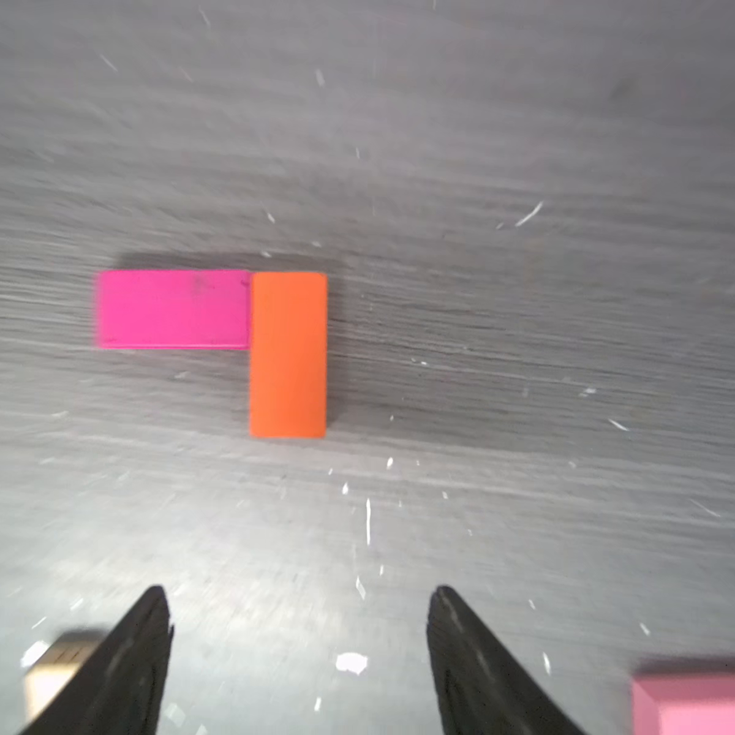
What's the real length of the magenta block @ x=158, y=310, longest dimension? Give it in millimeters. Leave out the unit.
58
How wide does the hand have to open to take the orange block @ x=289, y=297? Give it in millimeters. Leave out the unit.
29
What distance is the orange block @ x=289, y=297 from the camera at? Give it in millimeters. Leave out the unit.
155
